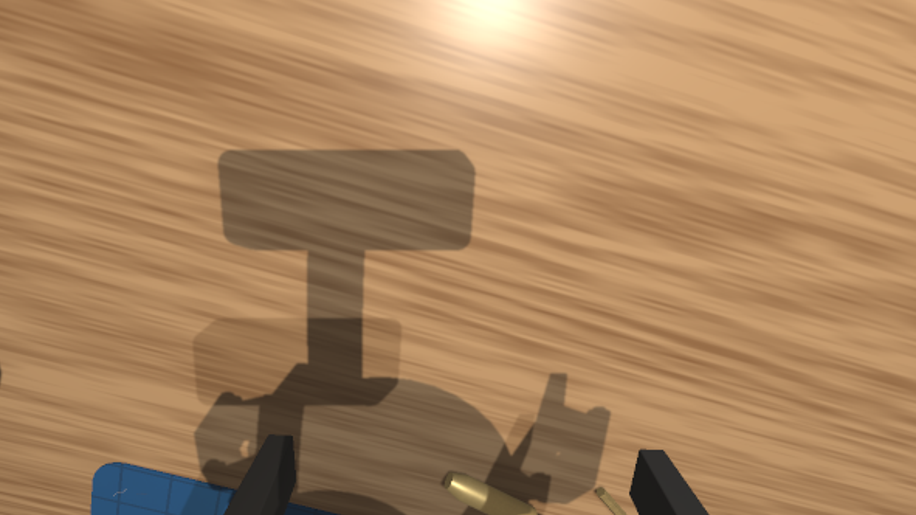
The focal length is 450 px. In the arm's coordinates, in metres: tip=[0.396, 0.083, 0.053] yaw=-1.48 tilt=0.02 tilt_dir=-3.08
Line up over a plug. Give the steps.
Plug: at (496, 503)
Spot straight below the gripper: (454, 330)
Error right in the image: about 0.020 m
Error up in the image: about -0.075 m
Image right, in the arm's axes = (cos(yaw), sin(yaw)) = (cos(-1.48), sin(-1.48)) = (0.091, -0.996)
Image up, in the arm's axes = (-sin(yaw), cos(yaw)) = (0.996, 0.091)
Move = error right * image right + error up * image up = 0.020 * (0.091, -0.996) + (-0.075) * (0.996, 0.091) = (-0.073, -0.027) m
Target = tip + move = (0.396, 0.083) + (-0.073, -0.027) = (0.323, 0.056) m
Distance to move = sqrt((-0.073)^2 + (-0.027)^2) = 0.078 m
Already lined up (within 0.02 m)? 0.078 >= 0.02, so no
